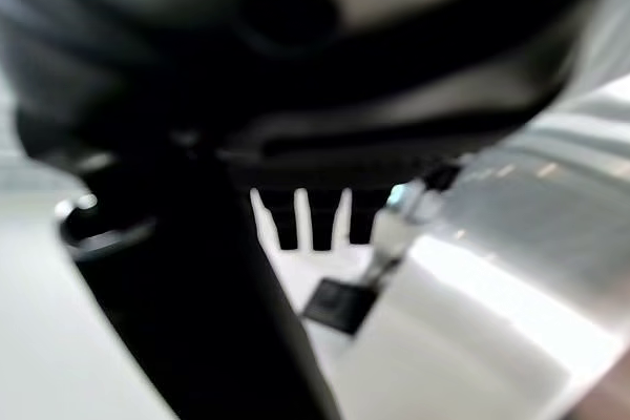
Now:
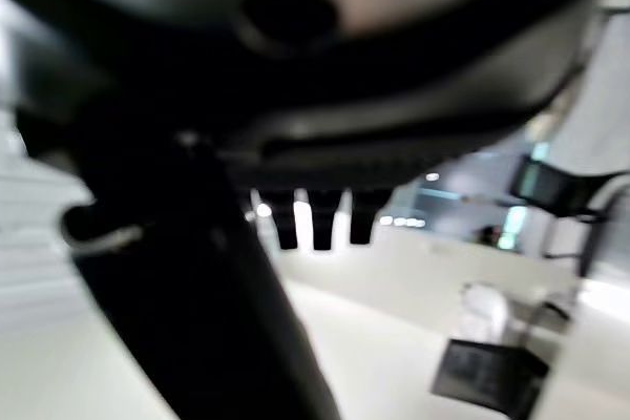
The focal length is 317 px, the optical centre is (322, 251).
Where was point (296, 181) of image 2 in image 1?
on the gripper
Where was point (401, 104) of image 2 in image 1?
on the gripper
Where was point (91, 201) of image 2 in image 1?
on the gripper
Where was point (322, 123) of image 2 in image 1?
on the gripper
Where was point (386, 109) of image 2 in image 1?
on the gripper
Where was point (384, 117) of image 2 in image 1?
on the gripper
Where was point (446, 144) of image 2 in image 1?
on the gripper
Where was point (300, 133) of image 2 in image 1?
on the gripper
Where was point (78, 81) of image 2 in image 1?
on the gripper
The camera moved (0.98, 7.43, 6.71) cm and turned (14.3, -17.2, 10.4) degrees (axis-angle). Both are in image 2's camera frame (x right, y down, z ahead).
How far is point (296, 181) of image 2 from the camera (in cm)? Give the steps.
Same point in image 1: it moves with the camera, so can't triangulate
Depth ≈ 7.6 cm
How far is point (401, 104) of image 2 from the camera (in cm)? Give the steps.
Same point in image 1: it moves with the camera, so can't triangulate
Depth ≈ 5.3 cm
